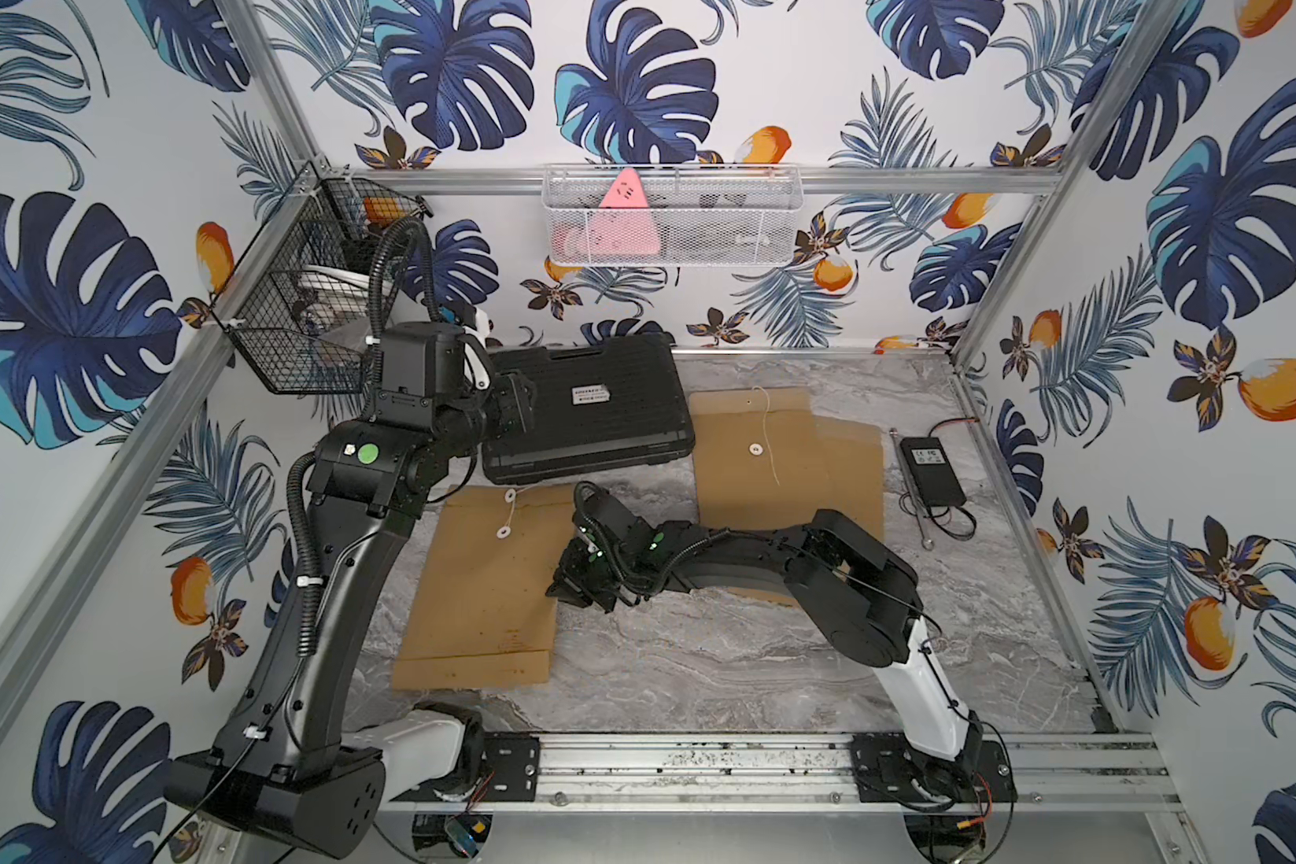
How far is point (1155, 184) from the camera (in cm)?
79.1
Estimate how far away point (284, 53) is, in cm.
81.7
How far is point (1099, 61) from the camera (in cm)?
83.3
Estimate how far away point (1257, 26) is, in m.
0.661
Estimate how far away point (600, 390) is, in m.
1.074
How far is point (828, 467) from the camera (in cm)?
105.1
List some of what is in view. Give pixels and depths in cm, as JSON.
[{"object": "pink triangular power strip", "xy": [622, 224], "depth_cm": 93.0}]
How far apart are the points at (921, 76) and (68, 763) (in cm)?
127.3
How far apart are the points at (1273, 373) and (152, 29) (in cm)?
128.3
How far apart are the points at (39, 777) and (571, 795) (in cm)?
52.3
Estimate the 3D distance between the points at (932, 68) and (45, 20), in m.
1.010
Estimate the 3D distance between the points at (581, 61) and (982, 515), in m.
0.957
